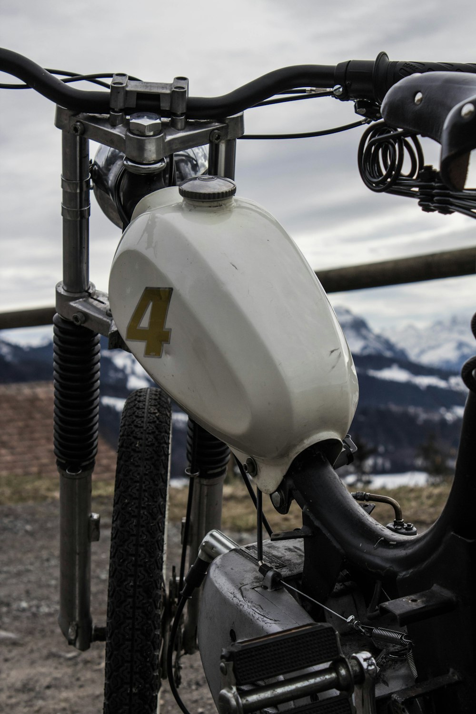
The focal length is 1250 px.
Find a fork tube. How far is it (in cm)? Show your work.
Pixel: (75, 406)
Edge pixels: (75, 124), (75, 645)
Size in the image = 645 - 124 = 521 px
Real size: about 70.2 cm
Distance = focal length * real size / size in the image = 1250 * 70.2 / 521 = 168.4 cm
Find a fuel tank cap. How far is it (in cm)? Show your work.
Pixel: (208, 188)
Edge pixels: (178, 188), (235, 188)
Size in the image = 235 - 178 = 57 px
Real size: about 6.4 cm
Distance = focal length * real size / size in the image = 1250 * 6.4 / 57 = 140.4 cm
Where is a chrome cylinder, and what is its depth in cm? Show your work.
Pixel: (75, 555)
Edge pixels: (75, 472), (78, 648)
Size in the image = sqrt((78 - 75)^2 + (648 - 472)^2) = 176 px
Real size: about 23.8 cm
Distance = focal length * real size / size in the image = 1250 * 23.8 / 176 = 169.0 cm
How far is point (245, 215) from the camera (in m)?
1.387
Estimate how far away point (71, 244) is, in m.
1.614
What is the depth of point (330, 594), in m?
1.305
